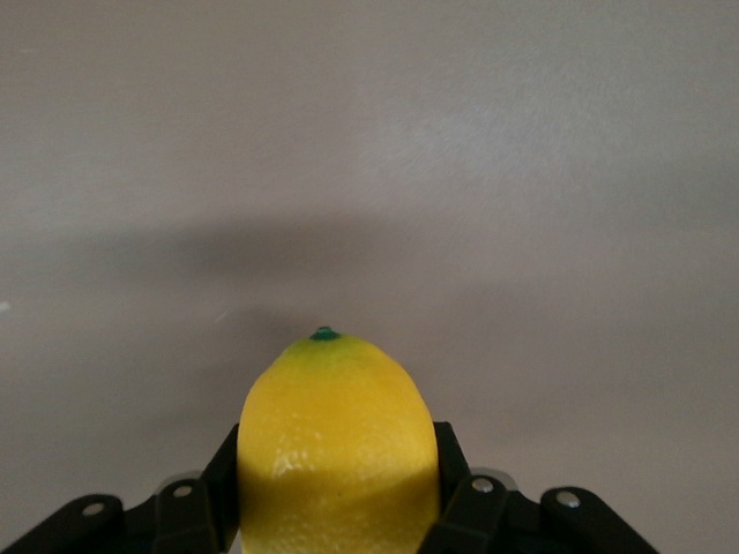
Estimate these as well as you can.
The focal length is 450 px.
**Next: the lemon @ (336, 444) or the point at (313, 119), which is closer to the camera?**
lemon @ (336, 444)

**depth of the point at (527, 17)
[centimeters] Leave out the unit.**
20.5

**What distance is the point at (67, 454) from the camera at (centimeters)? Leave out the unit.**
25.2

